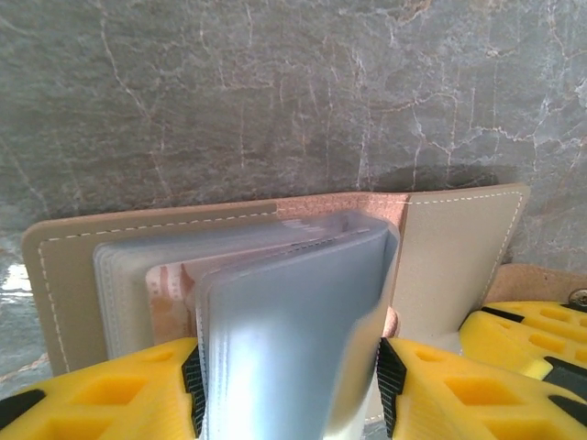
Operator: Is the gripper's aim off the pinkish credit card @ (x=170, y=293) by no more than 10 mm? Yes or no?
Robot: no
